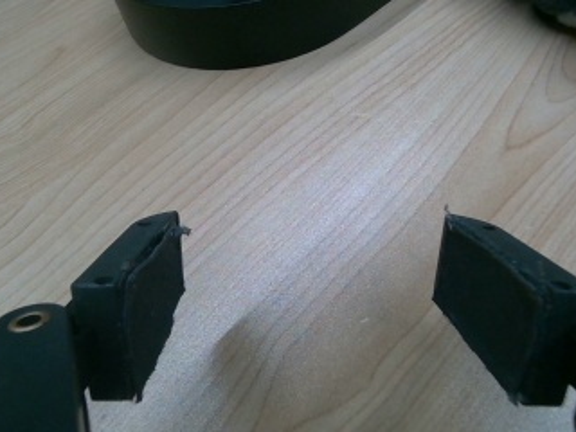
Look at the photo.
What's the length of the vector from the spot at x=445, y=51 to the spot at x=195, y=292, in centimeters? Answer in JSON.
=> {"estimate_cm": 15.0}
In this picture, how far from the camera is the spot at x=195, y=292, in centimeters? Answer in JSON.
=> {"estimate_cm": 12.6}
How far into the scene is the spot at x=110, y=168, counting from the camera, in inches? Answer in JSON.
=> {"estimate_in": 6.3}
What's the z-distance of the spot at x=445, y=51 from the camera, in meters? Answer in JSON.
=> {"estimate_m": 0.178}
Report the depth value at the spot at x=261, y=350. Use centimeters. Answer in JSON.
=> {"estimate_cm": 11.4}
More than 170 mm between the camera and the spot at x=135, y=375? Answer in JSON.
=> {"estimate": false}
